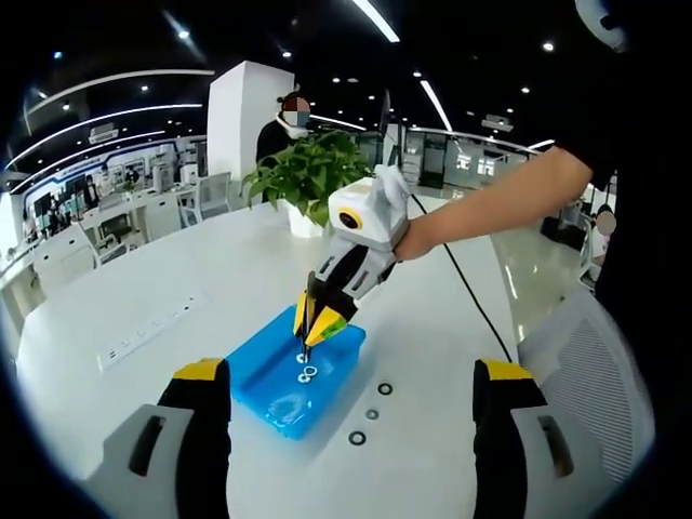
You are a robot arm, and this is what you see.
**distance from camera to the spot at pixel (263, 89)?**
2.43 meters or so.

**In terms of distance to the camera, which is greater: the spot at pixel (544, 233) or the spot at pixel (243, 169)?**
The spot at pixel (544, 233) sits farther back.

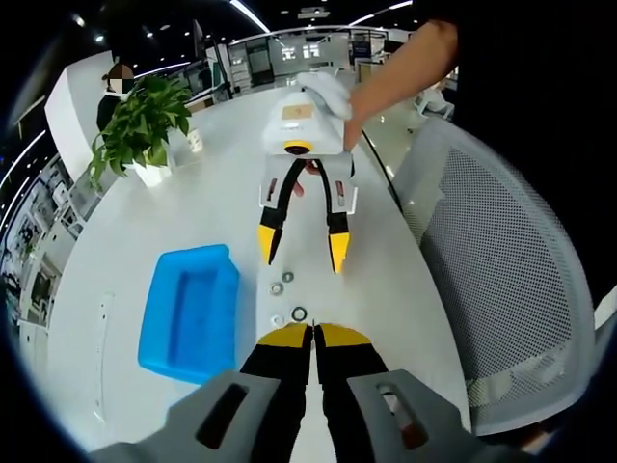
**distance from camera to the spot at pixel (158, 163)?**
0.42 meters or so.

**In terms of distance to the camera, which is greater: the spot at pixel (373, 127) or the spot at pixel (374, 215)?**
The spot at pixel (373, 127) sits farther back.

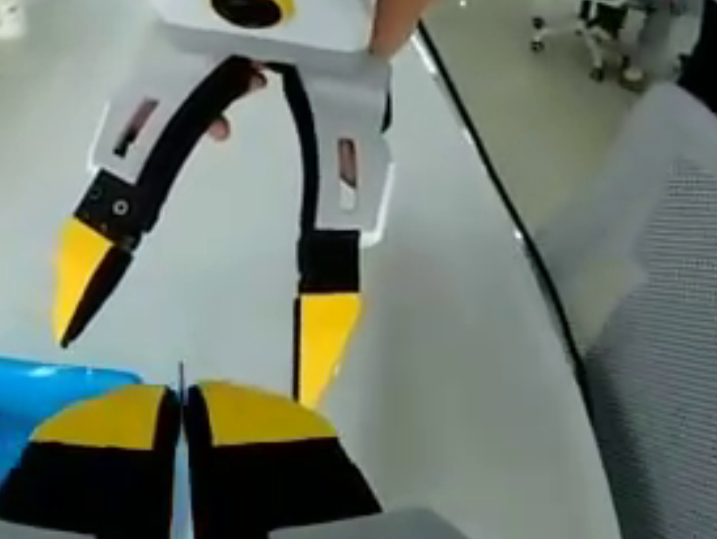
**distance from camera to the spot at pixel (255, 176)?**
0.43 meters or so.

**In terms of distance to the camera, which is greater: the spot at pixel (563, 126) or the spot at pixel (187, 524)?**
The spot at pixel (563, 126) sits farther back.

